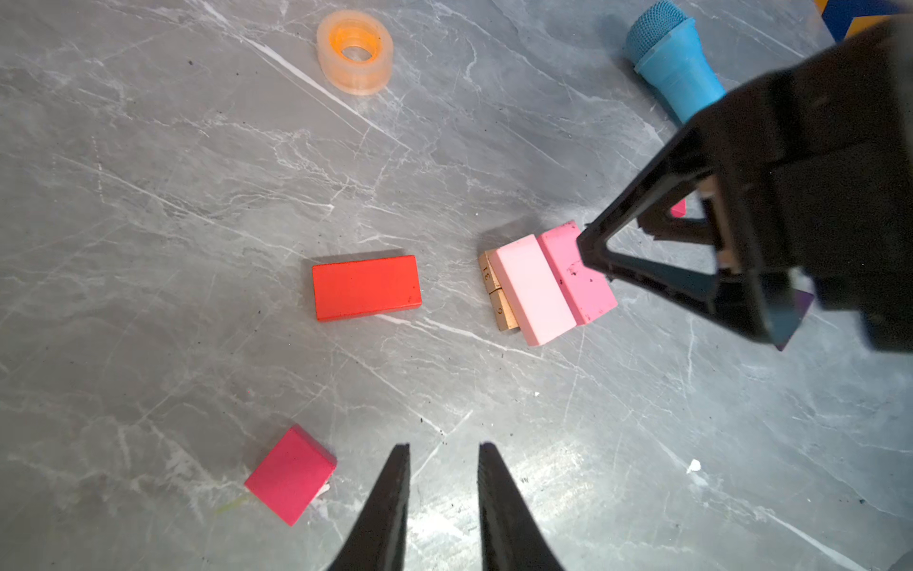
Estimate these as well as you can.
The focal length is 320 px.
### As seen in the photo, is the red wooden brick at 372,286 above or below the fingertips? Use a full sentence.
In the photo, the red wooden brick at 372,286 is above the fingertips.

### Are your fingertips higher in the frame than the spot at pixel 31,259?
No.

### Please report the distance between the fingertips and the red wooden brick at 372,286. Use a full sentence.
Measured at the fingertips, my distance to the red wooden brick at 372,286 is 11.3cm.

